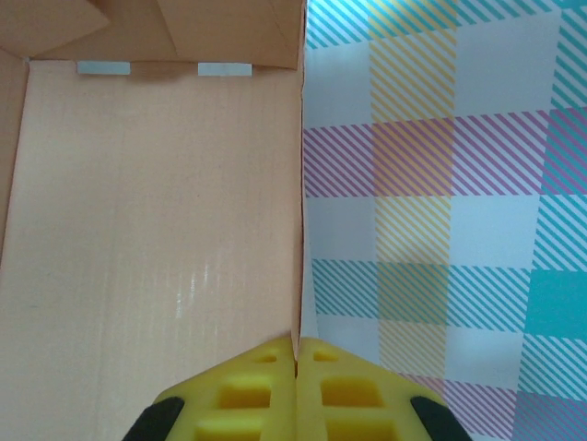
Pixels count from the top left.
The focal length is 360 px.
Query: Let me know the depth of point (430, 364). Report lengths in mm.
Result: about 497mm
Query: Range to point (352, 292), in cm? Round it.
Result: about 50cm
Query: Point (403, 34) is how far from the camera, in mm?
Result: about 378mm
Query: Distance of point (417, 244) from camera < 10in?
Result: nope
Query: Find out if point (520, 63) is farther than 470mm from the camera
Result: nope
